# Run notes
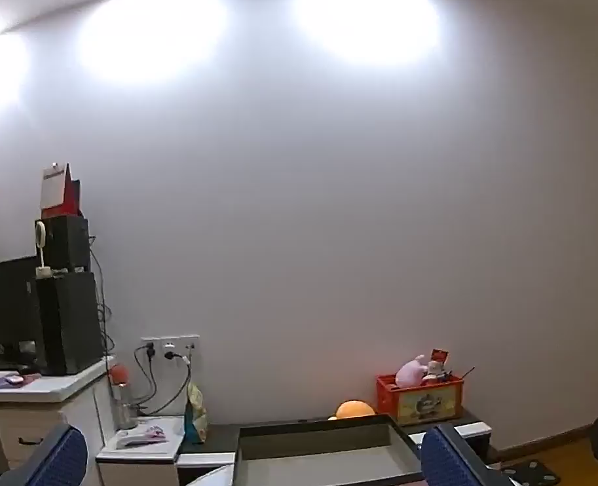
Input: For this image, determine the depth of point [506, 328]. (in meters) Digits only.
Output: 1.72
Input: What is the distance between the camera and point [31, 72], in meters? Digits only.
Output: 1.62
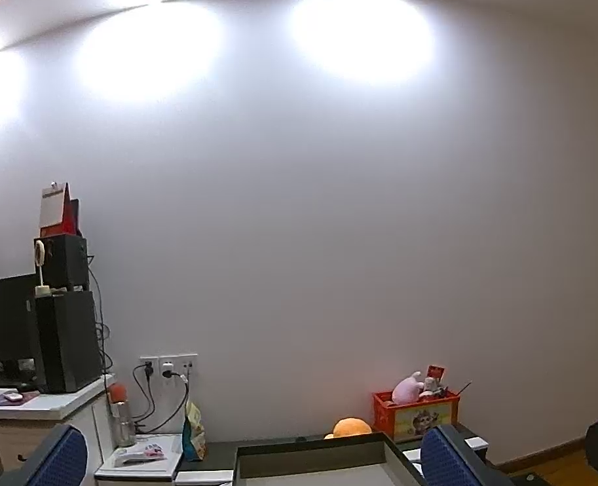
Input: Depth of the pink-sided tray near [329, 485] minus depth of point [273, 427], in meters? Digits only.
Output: -0.99
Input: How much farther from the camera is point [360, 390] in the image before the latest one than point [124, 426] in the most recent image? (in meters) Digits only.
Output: 0.24
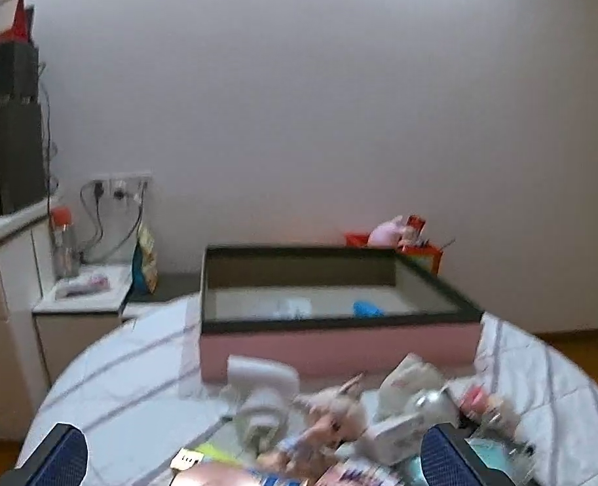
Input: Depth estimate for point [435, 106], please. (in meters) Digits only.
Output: 1.54
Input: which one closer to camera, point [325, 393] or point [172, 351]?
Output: point [325, 393]
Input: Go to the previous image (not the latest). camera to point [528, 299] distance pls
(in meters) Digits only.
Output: 1.77
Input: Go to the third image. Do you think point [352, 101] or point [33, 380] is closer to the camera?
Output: point [33, 380]
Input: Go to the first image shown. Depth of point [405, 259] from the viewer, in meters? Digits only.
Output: 1.70
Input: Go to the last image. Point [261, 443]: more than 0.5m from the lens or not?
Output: No
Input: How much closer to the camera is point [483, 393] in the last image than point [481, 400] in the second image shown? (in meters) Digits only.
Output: 1.41
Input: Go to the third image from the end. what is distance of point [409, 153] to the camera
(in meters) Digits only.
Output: 1.74
